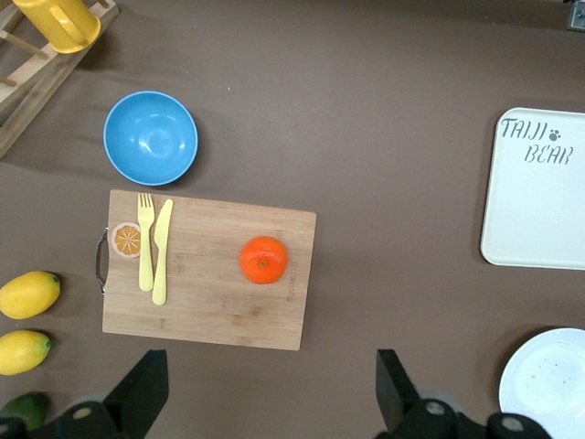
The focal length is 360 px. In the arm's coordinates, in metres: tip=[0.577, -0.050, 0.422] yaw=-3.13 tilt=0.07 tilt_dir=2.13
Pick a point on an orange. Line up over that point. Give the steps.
Orange: pixel (265, 255)
Going straight down, the gripper lands at: (279, 223)
Error right in the image ≈ -0.021 m
Error up in the image ≈ -0.039 m
Image right, in the arm's axes = (cos(yaw), sin(yaw)) = (cos(-3.13), sin(-3.13)) = (-1.000, -0.012)
Image up, in the arm's axes = (-sin(yaw), cos(yaw)) = (0.012, -1.000)
Move = error right * image right + error up * image up = -0.021 * (-1.000, -0.012) + (-0.039) * (0.012, -1.000) = (0.021, 0.039) m
Goal = tip + move = (0.577, -0.050) + (0.021, 0.039) = (0.598, -0.011) m
Distance to move = sqrt(0.021^2 + 0.039^2) = 0.044 m
Lined up to begin with (within 0.02 m)? 0.044 >= 0.02, so no
